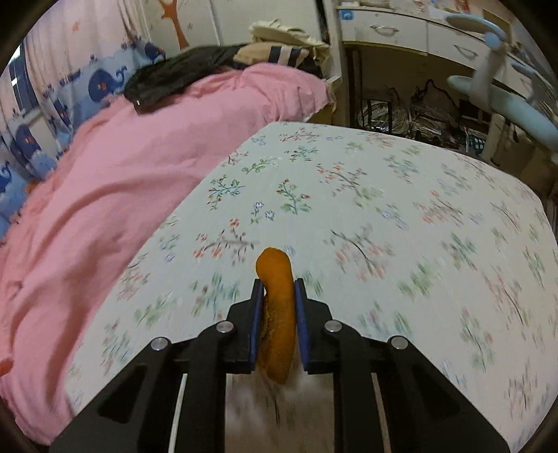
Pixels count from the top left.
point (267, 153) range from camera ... 292 millimetres
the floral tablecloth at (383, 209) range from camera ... 198 millimetres
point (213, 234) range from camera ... 209 millimetres
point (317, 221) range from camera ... 201 millimetres
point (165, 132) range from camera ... 301 millimetres
